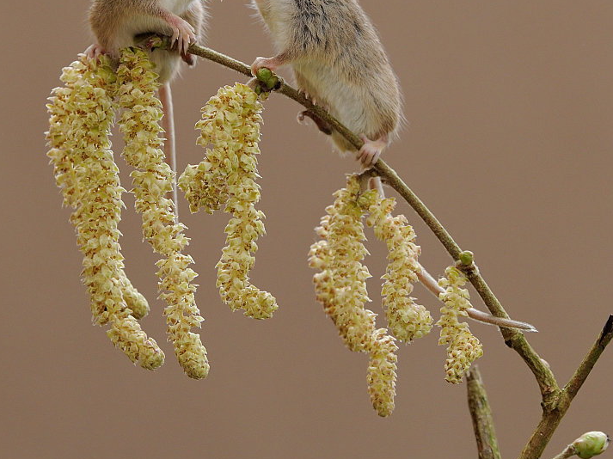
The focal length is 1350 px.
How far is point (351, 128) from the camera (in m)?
0.269
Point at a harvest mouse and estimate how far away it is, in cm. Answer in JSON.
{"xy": [329, 39], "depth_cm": 26.4}
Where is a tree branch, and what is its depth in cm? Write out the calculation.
Location: (414, 205)
Opposite edges: (195, 44), (554, 388)
Size in pixels = √((554 - 195)² + (388 - 44)²) = 497 px
Real size ≈ 9.0 cm
Depth = focal length × real size / size in pixels = 1350 × 9.0 / 497 = 24.4 cm
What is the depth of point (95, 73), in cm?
24.8
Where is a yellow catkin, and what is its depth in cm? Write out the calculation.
Location: (158, 207)
Opposite edges: (127, 49), (195, 377)
Size in pixels = √((195 - 127)² + (377 - 49)²) = 335 px
Real size ≈ 6.0 cm
Depth = focal length × real size / size in pixels = 1350 × 6.0 / 335 = 24.2 cm
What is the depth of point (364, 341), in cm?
24.2
